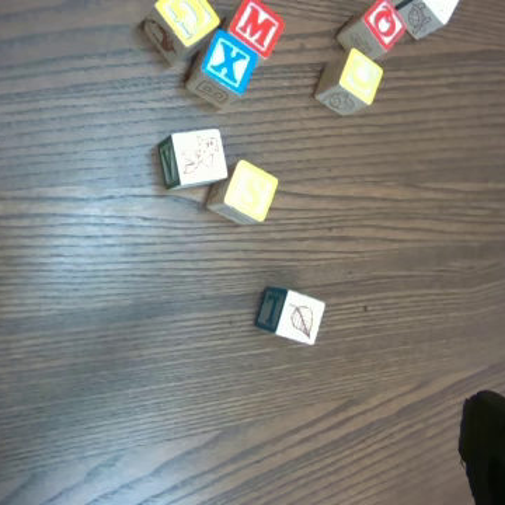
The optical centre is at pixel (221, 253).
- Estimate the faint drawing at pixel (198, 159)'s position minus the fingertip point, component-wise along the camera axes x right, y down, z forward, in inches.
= (-0.5, -3.5, 6.8)
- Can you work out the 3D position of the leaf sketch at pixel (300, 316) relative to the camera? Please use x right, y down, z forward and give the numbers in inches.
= (2.0, 1.6, 11.6)
